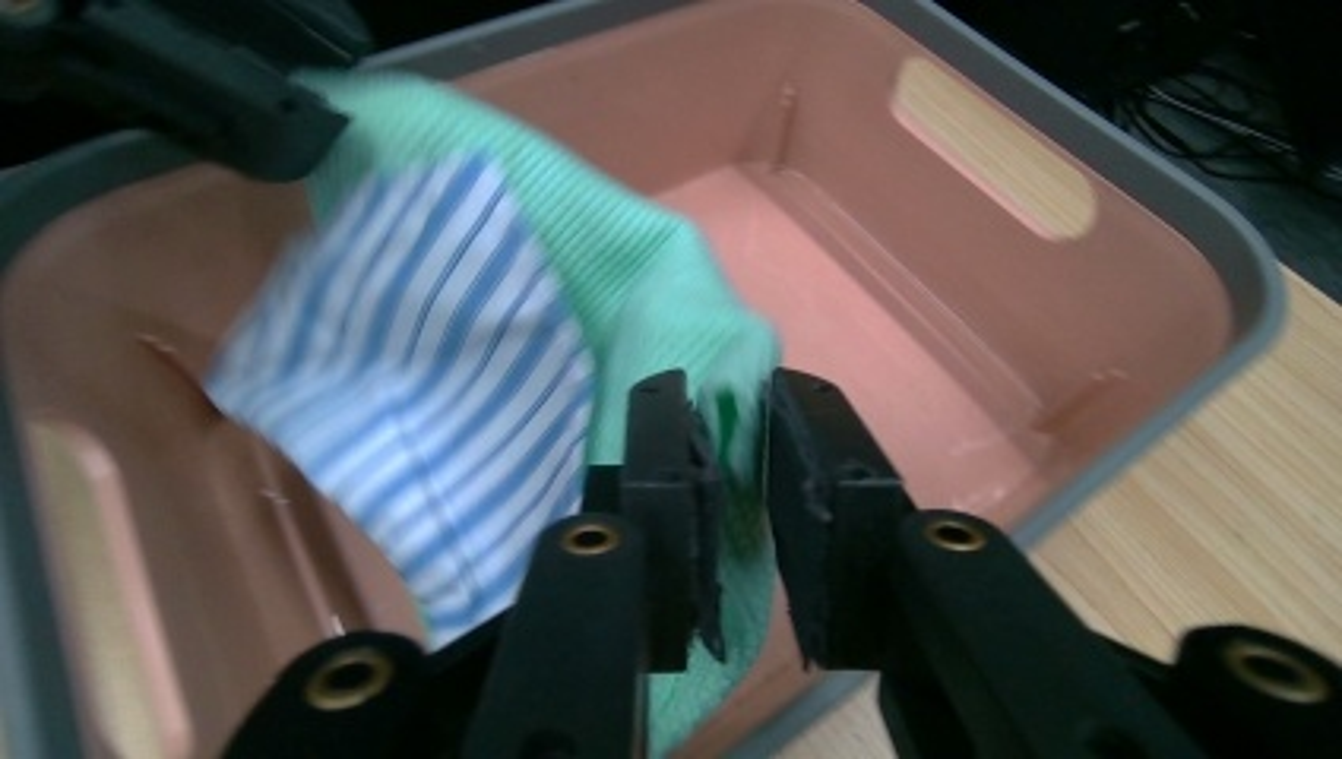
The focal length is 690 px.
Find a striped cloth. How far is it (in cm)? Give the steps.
Location: (403, 362)
Edges: (325, 491), (556, 285)
Size in the image = sqrt((556 - 325)^2 + (491 - 285)^2) = 310 px
True size: about 5.7 cm
Depth = focal length * true size / size in the image = 690 * 5.7 / 310 = 12.7 cm
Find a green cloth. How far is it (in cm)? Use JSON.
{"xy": [663, 317], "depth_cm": 12.5}
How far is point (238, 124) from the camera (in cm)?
10.4
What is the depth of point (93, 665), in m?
0.12
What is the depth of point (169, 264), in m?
0.19
